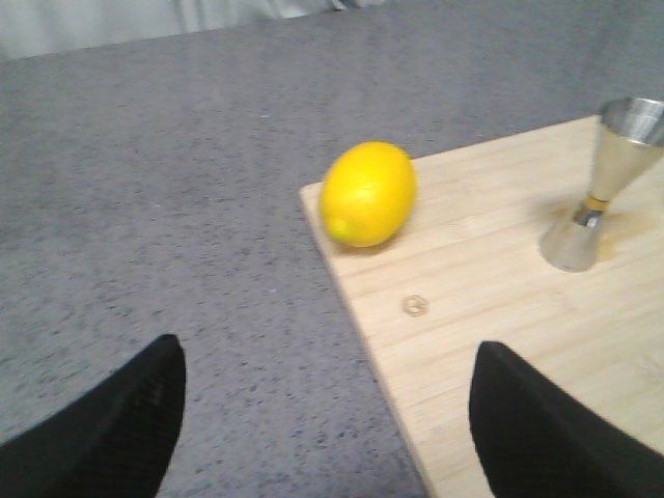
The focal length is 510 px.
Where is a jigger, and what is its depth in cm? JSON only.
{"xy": [630, 129], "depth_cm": 30.9}
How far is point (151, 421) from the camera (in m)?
0.091
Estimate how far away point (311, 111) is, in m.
0.520
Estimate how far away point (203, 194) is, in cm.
43.7
